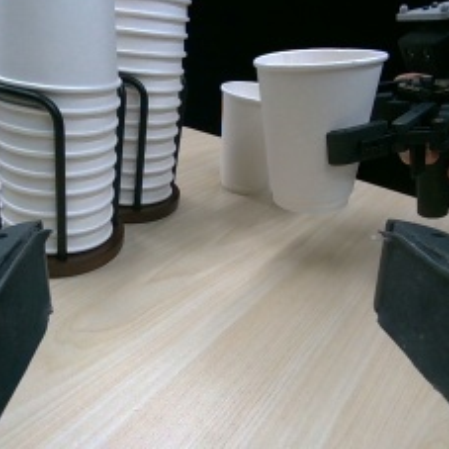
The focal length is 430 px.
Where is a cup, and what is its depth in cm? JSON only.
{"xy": [317, 82], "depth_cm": 27.9}
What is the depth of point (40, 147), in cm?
27.5
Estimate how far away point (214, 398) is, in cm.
22.9
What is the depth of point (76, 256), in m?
0.313
